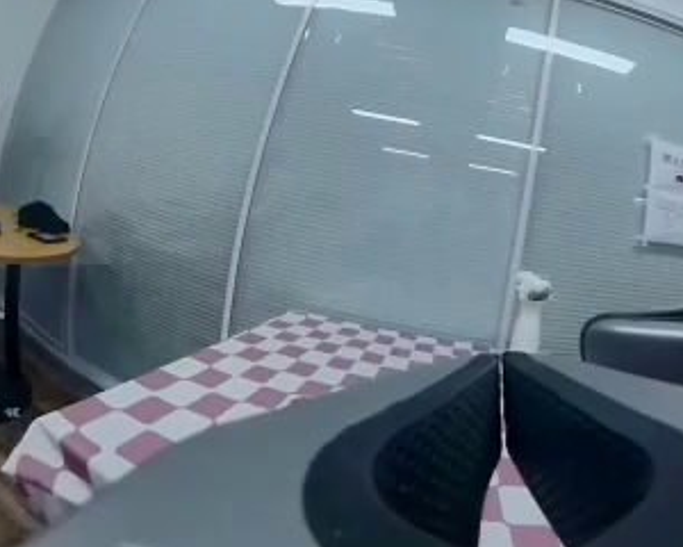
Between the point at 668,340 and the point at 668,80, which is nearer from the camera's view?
the point at 668,340

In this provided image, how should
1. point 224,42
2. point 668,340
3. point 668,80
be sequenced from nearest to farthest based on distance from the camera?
point 668,340, point 668,80, point 224,42

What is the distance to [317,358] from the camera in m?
1.011

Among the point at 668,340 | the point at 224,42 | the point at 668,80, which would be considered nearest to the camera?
the point at 668,340

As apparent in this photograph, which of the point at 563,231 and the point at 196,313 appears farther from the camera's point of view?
the point at 196,313

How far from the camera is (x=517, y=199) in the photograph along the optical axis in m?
1.149

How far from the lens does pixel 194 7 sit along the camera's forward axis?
1.509 meters

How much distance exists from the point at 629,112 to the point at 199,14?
6.947 feet

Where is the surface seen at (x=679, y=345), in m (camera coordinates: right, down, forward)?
(0.105, 0.033, 0.080)

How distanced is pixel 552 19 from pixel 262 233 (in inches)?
60.49

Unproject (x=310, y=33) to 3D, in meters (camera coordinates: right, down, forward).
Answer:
(-0.212, -1.012, 1.334)

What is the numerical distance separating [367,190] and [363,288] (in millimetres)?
374

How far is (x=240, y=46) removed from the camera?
144.0cm

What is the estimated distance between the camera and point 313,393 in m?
0.815

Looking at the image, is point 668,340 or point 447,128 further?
point 447,128

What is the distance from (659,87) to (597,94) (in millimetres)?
330

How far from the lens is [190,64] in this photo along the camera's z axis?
5.006ft

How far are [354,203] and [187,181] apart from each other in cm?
77.1

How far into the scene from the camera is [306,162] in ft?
4.558

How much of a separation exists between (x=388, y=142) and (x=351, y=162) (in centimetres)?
16.4

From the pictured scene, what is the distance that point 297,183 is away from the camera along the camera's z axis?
1.410 metres

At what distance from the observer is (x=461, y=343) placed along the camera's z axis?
49.60 inches

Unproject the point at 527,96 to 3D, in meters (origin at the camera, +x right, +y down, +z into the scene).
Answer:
(0.693, -0.685, 1.082)
